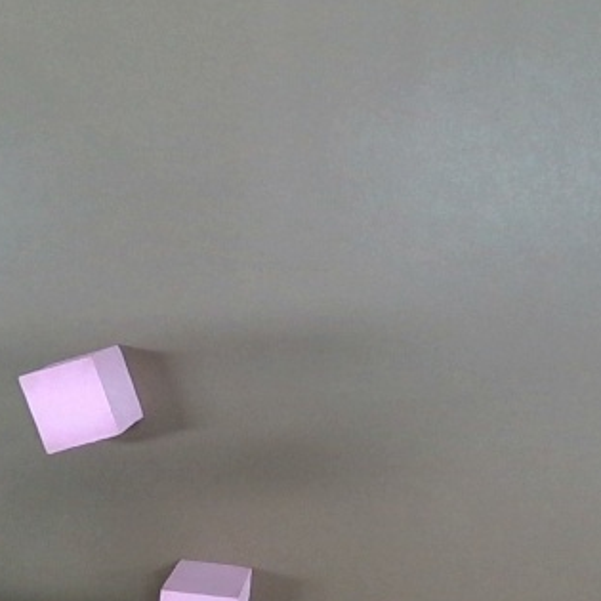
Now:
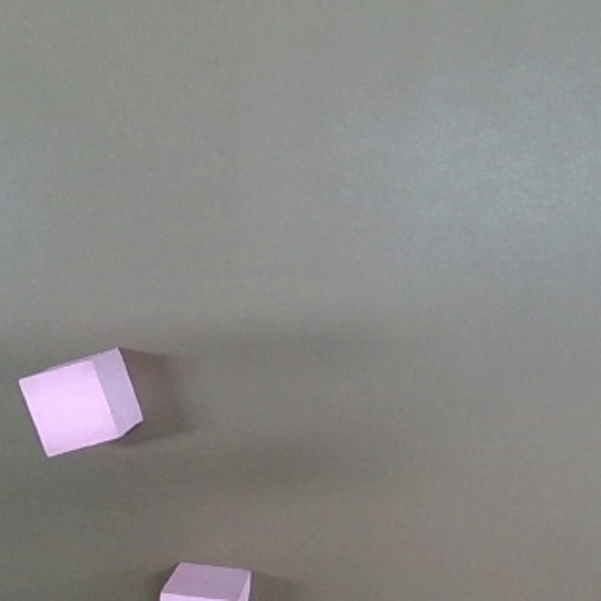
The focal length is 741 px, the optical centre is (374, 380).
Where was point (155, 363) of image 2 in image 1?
[155, 360]
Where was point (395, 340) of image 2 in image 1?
[396, 337]
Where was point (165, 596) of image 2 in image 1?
[165, 593]
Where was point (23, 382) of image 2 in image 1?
[23, 379]
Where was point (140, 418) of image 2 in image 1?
[140, 415]
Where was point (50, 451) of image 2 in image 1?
[50, 448]
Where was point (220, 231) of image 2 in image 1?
[220, 228]
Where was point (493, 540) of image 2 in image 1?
[493, 538]
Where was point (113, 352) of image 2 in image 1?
[113, 349]
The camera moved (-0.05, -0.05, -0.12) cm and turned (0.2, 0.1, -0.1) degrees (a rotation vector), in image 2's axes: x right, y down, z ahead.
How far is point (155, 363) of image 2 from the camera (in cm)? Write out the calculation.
In image 1: (155, 360)
Lens distortion: small
Without the rotation = (155, 360) rotated by (-0.2, -0.1, 0.1) degrees = (154, 362)
Disparity in x = 154 - 155 = -1 px, too small to triangulate
Depth by eye ≈ 60.5 cm
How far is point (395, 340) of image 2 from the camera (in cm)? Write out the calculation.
In image 1: (396, 337)
Lens distortion: small
Without the rotation = (396, 337) rotated by (-0.2, -0.1, 0.1) degrees = (395, 340)
Disparity in x = 395 - 395 = 0 px, too small to triangulate
Depth by eye ≈ 59.6 cm
